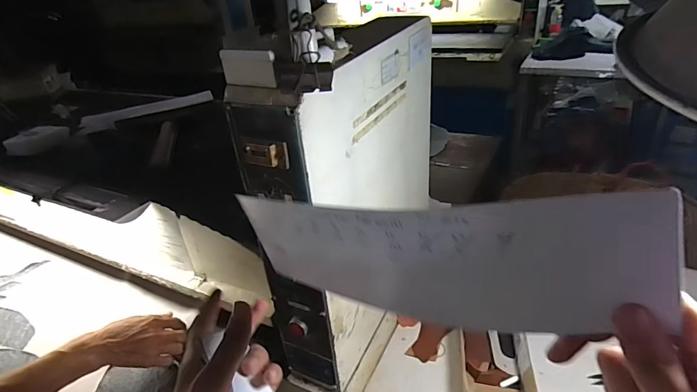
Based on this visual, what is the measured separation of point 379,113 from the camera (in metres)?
0.58

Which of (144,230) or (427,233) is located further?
(144,230)

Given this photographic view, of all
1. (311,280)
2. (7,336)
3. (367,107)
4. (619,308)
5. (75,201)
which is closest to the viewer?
(619,308)

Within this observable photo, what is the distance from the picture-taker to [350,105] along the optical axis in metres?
0.50

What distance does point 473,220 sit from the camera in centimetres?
22.2

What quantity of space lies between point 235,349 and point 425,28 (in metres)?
0.61

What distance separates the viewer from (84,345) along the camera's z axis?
58.8 centimetres

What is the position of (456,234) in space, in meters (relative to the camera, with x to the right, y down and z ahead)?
(0.061, 0.021, 0.231)

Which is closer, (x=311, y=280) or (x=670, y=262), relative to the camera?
(x=670, y=262)

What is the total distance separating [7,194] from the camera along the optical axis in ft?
3.39

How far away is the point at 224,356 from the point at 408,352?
60.2 cm

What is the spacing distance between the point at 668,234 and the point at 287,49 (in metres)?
0.32

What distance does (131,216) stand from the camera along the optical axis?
24.26 inches

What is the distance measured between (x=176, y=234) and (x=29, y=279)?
417 millimetres

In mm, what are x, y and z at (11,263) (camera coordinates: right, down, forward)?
(-871, 174, 1015)

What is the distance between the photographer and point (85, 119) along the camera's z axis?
95.4 cm

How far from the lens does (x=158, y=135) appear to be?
78.0 centimetres

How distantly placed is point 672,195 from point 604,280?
58 mm

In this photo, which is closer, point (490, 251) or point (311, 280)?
point (490, 251)

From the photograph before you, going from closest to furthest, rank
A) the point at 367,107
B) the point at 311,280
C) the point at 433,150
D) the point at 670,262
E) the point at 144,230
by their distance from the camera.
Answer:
the point at 670,262 < the point at 311,280 < the point at 367,107 < the point at 144,230 < the point at 433,150

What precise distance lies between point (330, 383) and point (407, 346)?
25.7 centimetres

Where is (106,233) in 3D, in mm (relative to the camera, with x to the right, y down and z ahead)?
(-687, 106, 1122)

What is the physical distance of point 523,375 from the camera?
2.390 ft
